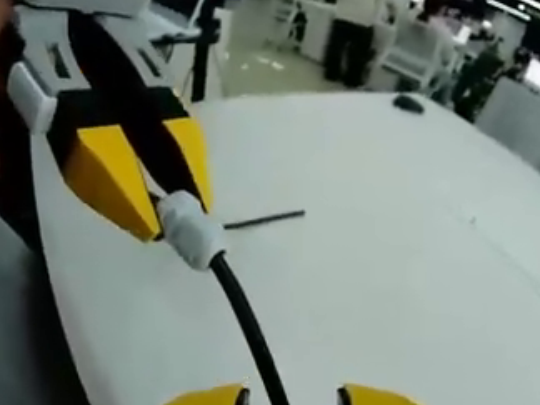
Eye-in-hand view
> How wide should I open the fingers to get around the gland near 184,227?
0.7 inches
